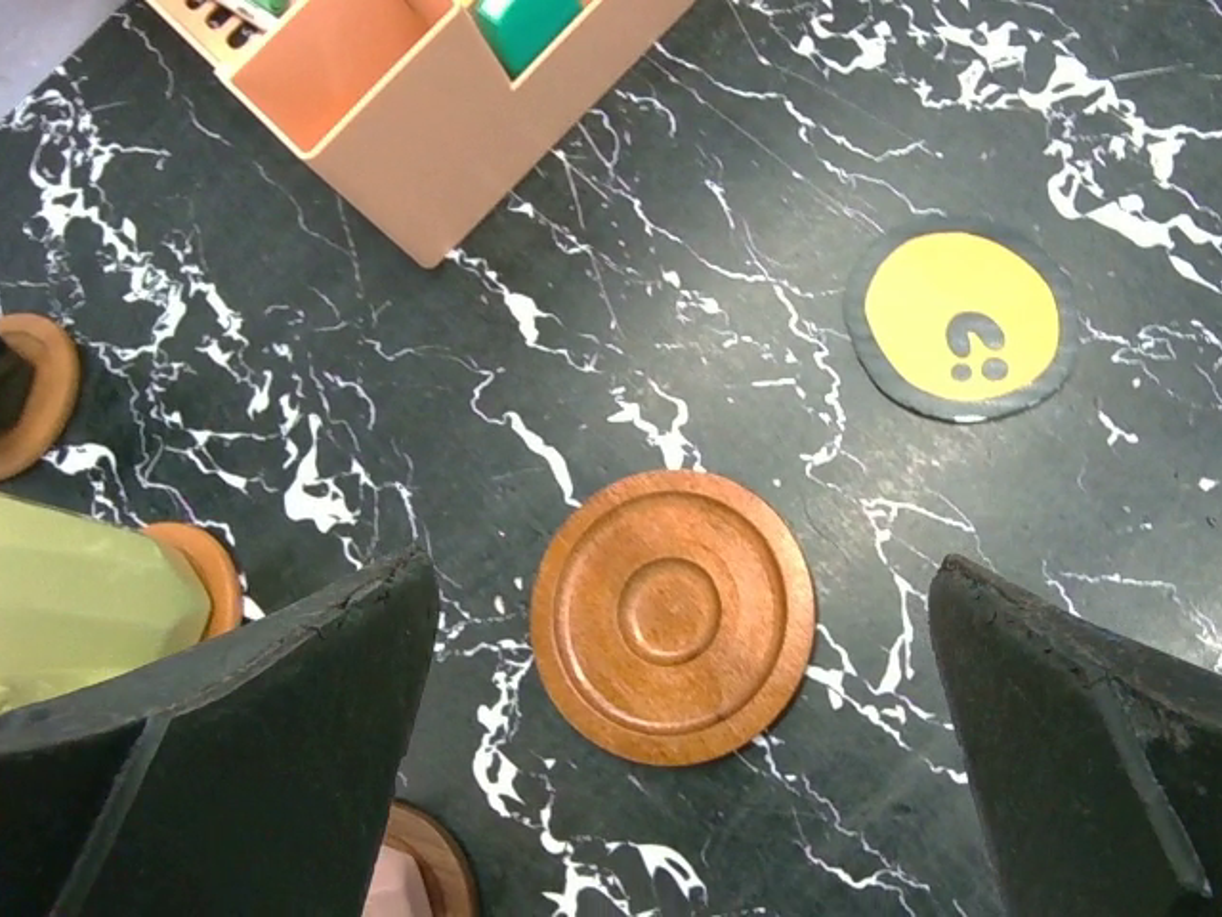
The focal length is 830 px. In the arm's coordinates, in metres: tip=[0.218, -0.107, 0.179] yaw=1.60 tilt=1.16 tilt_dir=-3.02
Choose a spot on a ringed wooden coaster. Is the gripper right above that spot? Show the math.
Ringed wooden coaster: at (671, 616)
Going straight down, the gripper lands at: (777, 631)
Error right in the picture ≈ -0.042 m
Error up in the picture ≈ 0.007 m
Picture right, in the arm's axes = (cos(yaw), sin(yaw)) = (cos(1.60), sin(1.60)) = (-0.029, 1.000)
Picture up, in the arm's axes = (-sin(yaw), cos(yaw)) = (-1.000, -0.029)
Move = error right × picture right + error up × picture up = -0.042 × (-0.029, 1.000) + 0.007 × (-1.000, -0.029) = (-0.006, -0.042) m
Goal = tip + move = (0.218, -0.107) + (-0.006, -0.042) = (0.212, -0.149) m
Length of the move = √((-0.006)² + (-0.042)²) = 0.042 m
Lined up (within 0.02 m)? 0.042 ≥ 0.02, so no
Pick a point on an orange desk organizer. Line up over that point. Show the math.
Orange desk organizer: at (373, 100)
Going straight down, the gripper lands at: (777, 631)
Error right in the picture ≈ -0.137 m
Error up in the picture ≈ 0.190 m
Picture right, in the arm's axes = (cos(yaw), sin(yaw)) = (cos(1.60), sin(1.60)) = (-0.029, 1.000)
Picture up, in the arm's axes = (-sin(yaw), cos(yaw)) = (-1.000, -0.029)
Move = error right × picture right + error up × picture up = -0.137 × (-0.029, 1.000) + 0.190 × (-1.000, -0.029) = (-0.186, -0.143) m
Goal = tip + move = (0.218, -0.107) + (-0.186, -0.143) = (0.032, -0.250) m
Length of the move = √((-0.186)² + (-0.143)²) = 0.235 m
Lined up before the move (within 0.02 m)? 0.235 ≥ 0.02, so no
